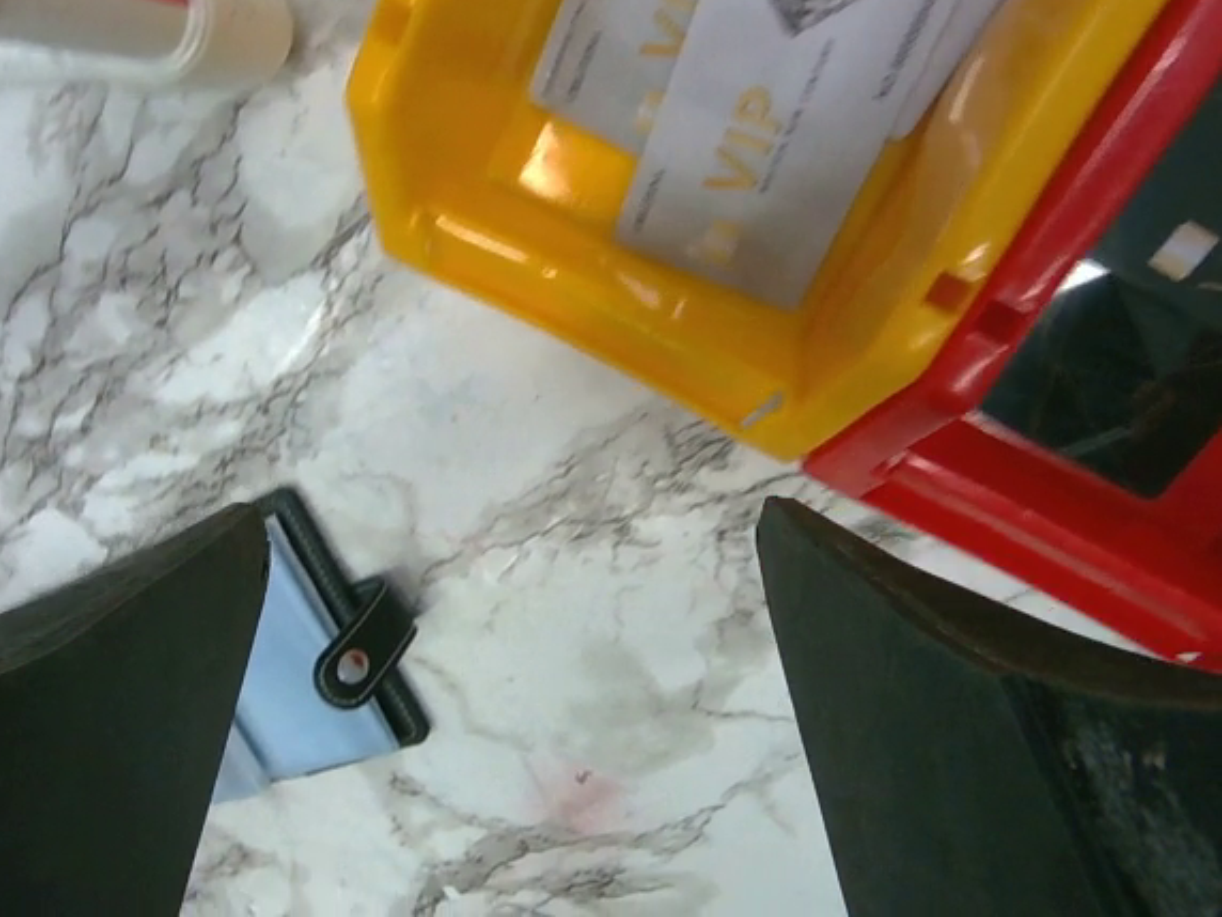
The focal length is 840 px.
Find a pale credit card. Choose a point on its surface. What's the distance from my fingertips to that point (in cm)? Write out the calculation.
Where the fingertips would meet: pixel (509, 519), depth ≈ 14.9 cm
Pale credit card: pixel (810, 35), depth ≈ 19.7 cm
Ahead = object depth − fingertip depth = 19.7 − 14.9 = 4.8 cm
Right of the fingertips ≈ 6.9 cm
Down from the fingertips ≈ -10.8 cm
Total distance = √(ahead² + right² + down²) = √(4.8² + 6.9² + (-10.8)²) = 13.7 cm
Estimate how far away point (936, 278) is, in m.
0.15
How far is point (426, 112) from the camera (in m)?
0.18
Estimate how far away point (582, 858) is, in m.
0.30
